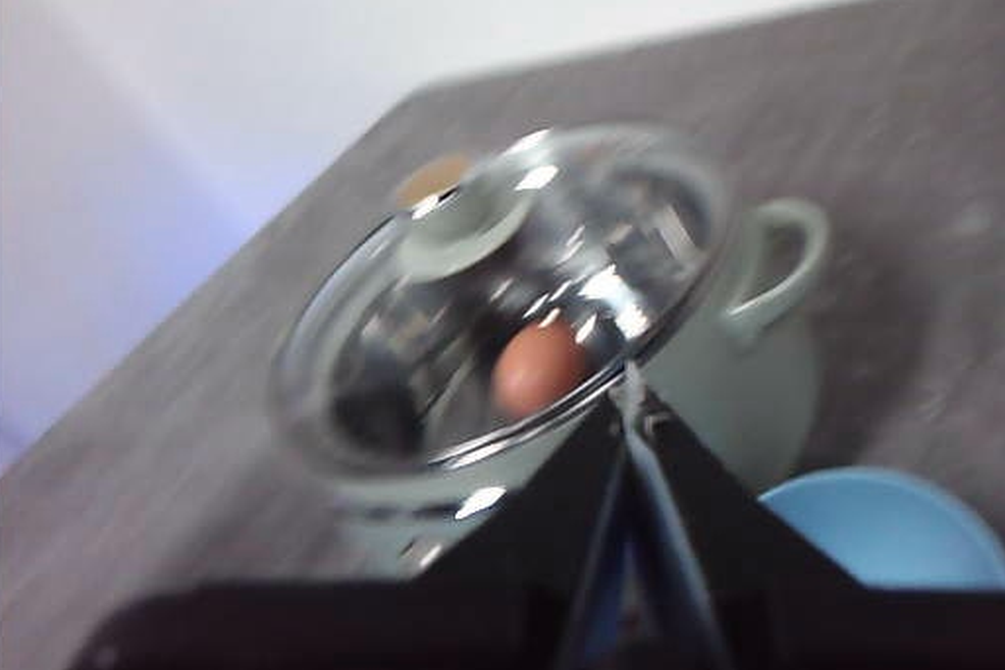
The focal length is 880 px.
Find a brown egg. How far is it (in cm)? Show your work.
Position in the image: (540, 370)
Edge pixels: (494, 393), (575, 342)
Apparent span = √((575 - 494)² + (393 - 342)²) = 96 px
Physical span ≈ 4.8 cm
Depth = focal length × physical span / apparent span = 880 × 4.8 / 96 = 44.0 cm
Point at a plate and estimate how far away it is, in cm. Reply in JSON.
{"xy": [888, 527], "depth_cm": 34.4}
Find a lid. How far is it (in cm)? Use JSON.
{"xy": [501, 291], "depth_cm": 51.3}
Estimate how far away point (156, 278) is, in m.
1.389
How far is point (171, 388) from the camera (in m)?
0.766
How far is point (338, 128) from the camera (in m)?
1.213
